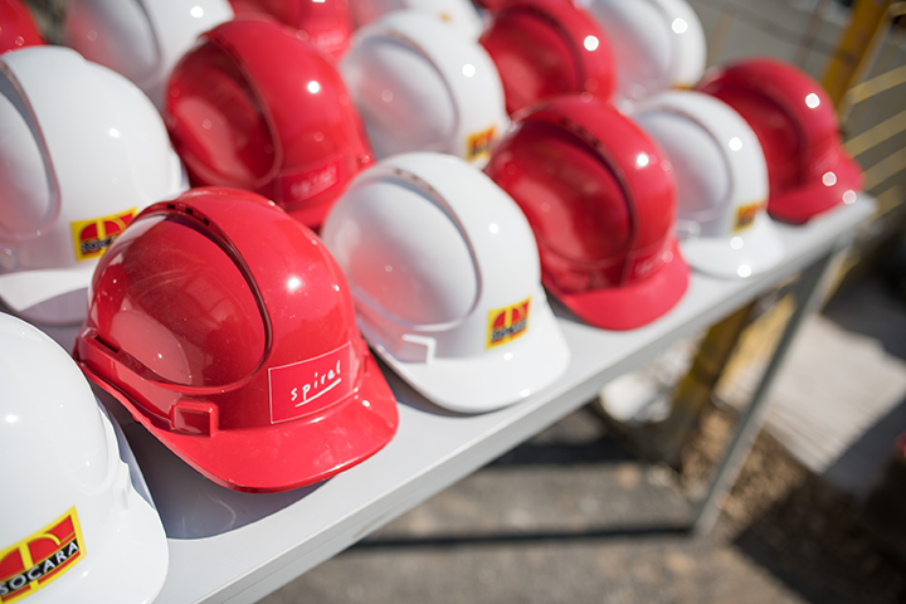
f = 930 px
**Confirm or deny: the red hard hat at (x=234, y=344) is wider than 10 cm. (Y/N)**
Y

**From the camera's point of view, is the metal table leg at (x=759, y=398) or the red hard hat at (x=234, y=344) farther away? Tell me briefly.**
The farther one is the metal table leg.

